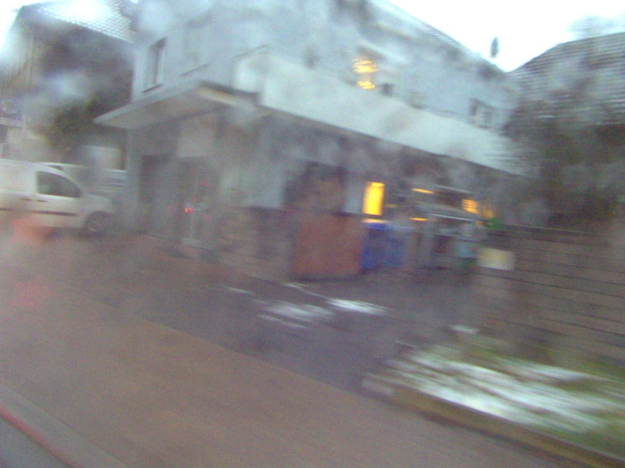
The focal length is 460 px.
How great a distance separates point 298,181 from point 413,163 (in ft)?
12.4

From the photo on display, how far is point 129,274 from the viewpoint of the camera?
8093 mm

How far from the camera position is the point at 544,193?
5740mm

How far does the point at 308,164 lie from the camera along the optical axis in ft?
37.7

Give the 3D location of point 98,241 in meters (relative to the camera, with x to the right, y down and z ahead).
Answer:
(-5.24, 0.17, 11.73)

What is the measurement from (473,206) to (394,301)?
34.0ft

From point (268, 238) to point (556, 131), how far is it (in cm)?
553

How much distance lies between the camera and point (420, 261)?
42.0ft

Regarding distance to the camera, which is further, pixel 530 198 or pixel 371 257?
pixel 371 257

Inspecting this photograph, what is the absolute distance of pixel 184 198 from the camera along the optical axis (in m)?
11.7

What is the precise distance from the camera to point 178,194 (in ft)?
38.3

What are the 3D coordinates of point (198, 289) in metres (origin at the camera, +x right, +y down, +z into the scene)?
(-1.83, 0.86, 7.56)

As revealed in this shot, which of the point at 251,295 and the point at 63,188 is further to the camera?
the point at 63,188

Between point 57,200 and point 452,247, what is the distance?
1067 cm

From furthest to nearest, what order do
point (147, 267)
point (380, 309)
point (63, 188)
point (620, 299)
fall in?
point (63, 188) → point (147, 267) → point (380, 309) → point (620, 299)

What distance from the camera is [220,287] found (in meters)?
7.92

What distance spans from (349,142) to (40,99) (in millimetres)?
15103

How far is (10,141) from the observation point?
964 inches

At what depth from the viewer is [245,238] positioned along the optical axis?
9.43 metres

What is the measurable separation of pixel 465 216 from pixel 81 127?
55.0 feet

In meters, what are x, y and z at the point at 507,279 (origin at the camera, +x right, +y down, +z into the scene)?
(2.50, 0.57, 5.75)

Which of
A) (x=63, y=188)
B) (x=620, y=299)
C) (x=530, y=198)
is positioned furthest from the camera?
(x=63, y=188)

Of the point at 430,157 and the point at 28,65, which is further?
the point at 28,65
